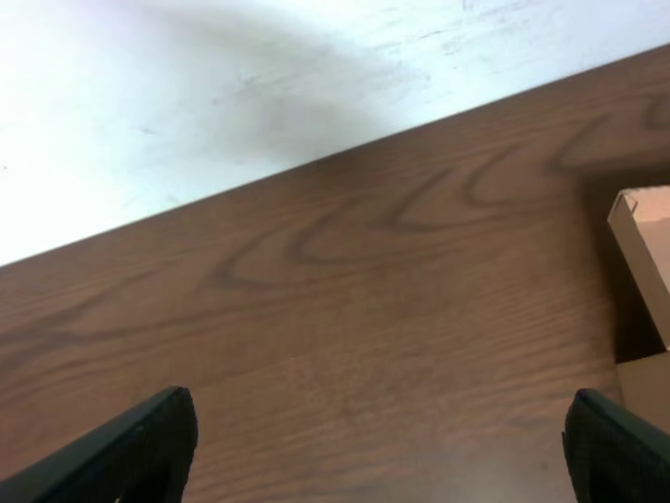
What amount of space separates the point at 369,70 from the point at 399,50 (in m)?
0.034

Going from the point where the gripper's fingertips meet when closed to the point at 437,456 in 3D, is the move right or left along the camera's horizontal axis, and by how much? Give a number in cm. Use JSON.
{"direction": "right", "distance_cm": 9.0}

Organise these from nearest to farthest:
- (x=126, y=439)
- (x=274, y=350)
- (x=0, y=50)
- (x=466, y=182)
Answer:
(x=126, y=439) < (x=0, y=50) < (x=274, y=350) < (x=466, y=182)

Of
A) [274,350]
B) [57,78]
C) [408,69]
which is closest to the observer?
[57,78]

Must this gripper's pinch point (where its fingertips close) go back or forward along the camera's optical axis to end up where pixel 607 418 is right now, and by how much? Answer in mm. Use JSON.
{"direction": "back", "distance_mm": 20}

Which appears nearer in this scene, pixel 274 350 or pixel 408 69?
pixel 408 69

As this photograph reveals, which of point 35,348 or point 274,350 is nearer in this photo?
point 274,350

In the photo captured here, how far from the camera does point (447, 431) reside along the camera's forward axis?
430 mm

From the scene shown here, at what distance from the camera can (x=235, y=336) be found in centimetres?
49.2

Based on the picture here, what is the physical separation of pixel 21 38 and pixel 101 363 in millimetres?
322

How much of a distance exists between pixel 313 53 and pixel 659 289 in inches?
13.89

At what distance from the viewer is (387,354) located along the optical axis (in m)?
0.462

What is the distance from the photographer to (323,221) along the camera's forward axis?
521 millimetres

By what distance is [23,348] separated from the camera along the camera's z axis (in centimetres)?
52.2

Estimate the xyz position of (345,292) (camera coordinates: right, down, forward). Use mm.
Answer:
(12, 44, 490)

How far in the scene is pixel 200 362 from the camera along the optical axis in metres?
0.488

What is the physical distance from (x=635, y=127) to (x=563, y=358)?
0.293 metres

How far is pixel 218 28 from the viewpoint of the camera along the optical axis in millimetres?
351

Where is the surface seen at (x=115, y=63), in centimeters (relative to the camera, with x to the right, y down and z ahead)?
(-16.4, -14.1, 35.5)

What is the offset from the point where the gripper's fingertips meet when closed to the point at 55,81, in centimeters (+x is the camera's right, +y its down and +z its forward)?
(-21.5, -16.0, 26.0)

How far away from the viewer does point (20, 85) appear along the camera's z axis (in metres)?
0.351

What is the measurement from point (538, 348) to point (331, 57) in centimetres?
34.4

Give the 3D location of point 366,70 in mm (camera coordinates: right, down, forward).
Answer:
(31, -175, 438)

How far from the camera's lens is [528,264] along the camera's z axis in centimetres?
47.0

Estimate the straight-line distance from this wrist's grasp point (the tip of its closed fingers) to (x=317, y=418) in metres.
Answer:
0.381

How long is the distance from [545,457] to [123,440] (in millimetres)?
439
